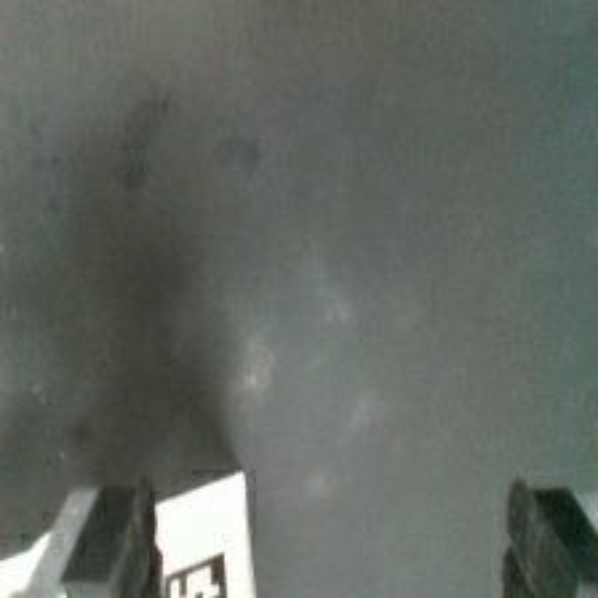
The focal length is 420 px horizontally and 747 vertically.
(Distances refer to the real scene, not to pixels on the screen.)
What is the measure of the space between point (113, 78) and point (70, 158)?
19 millimetres

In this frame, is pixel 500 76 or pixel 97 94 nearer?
pixel 97 94

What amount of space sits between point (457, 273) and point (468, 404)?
3.7 cm

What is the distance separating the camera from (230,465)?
162mm

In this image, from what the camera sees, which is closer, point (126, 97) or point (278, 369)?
point (126, 97)

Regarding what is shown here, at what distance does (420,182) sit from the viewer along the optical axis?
0.504 feet

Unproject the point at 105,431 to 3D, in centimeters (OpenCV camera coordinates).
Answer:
(-6.8, 2.7, 14.6)

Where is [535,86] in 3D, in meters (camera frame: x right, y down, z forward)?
(0.085, -0.043, 0.156)

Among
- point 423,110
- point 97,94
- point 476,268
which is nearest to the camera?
point 97,94

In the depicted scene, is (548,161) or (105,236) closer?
(105,236)

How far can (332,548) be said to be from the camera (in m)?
0.18

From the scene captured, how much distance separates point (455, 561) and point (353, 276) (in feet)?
0.35

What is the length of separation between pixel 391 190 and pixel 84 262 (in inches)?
4.05

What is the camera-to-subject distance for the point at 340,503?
17.9cm

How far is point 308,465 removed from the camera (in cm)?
17.1

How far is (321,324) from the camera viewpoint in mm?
157

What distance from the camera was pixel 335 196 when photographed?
0.482 ft

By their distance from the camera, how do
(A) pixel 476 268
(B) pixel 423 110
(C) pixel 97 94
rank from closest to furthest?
(C) pixel 97 94 < (B) pixel 423 110 < (A) pixel 476 268

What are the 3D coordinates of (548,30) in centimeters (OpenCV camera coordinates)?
(8.8, -5.3, 15.2)

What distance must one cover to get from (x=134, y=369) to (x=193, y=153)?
47mm

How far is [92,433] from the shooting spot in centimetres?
14.5

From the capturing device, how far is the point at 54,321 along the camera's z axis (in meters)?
0.13

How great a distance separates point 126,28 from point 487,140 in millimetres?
124
